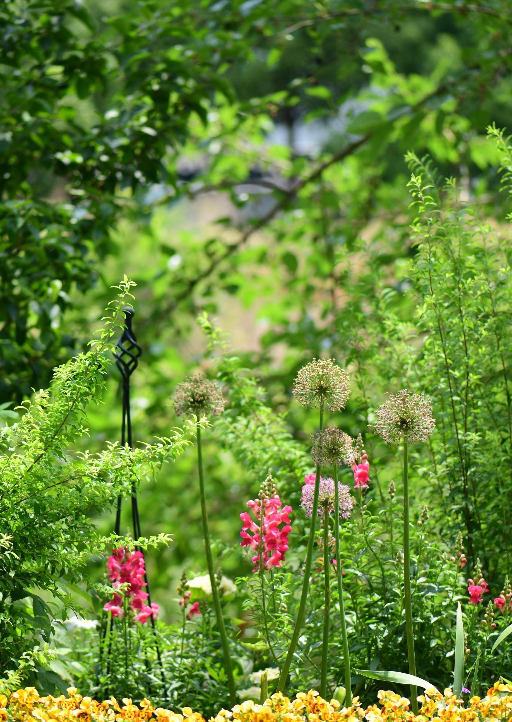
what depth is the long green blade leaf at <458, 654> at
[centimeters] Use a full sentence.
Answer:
The range from the camera to the long green blade leaf at <458, 654> is 201.9 centimeters.
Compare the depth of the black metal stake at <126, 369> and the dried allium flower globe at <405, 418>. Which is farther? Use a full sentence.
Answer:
Between the black metal stake at <126, 369> and the dried allium flower globe at <405, 418>, the more distant from the lens is the black metal stake.
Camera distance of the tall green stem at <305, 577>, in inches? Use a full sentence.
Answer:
Measured from the camera, the tall green stem at <305, 577> is 80.1 inches away.
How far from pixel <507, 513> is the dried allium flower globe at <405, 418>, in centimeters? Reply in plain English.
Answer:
Straight-line distance, the dried allium flower globe at <405, 418> to pixel <507, 513>: 52.6 centimeters.
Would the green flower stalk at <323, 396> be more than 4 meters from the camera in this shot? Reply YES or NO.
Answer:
NO
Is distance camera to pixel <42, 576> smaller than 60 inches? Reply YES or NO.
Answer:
NO
